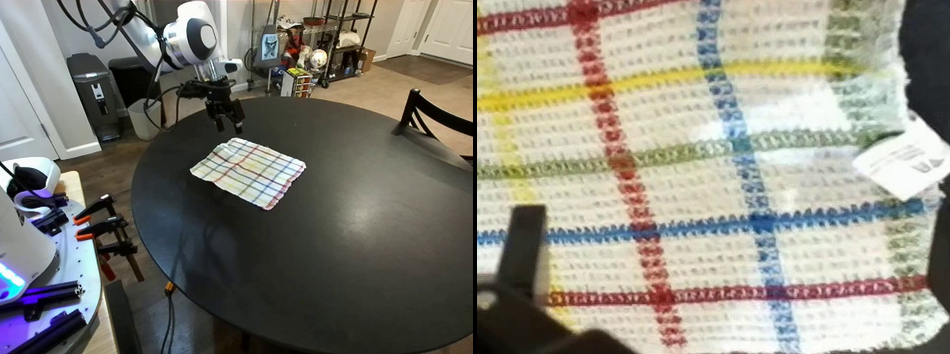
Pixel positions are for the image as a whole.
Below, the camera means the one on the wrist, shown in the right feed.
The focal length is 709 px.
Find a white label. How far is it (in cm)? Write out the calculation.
Pixel: (905, 158)
Endpoints: (881, 186), (936, 132)
Span in pixels = sqrt((936 - 881)^2 + (186 - 132)^2) = 77 px
Actual span: about 2.5 cm
Distance from the camera = focal length * actual span / span in pixels = 709 * 2.5 / 77 = 23.0 cm
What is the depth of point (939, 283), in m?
0.159
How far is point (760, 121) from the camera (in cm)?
22.8
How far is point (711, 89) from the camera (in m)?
0.227
